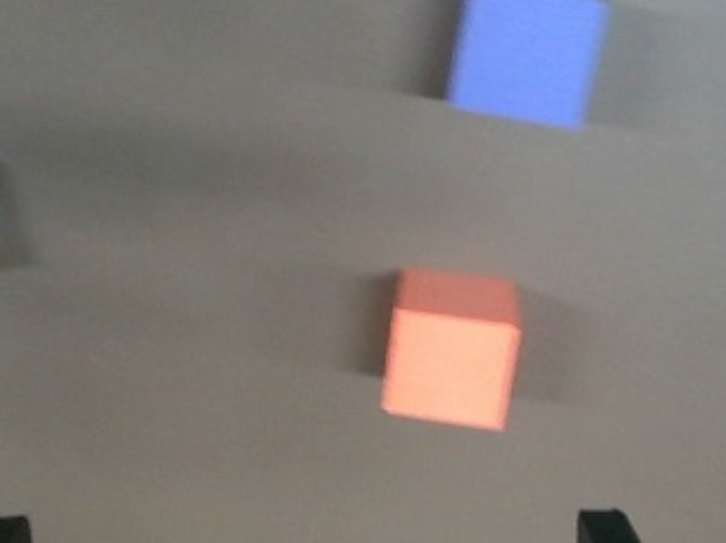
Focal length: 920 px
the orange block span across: 6 centimeters
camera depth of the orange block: 47 centimeters
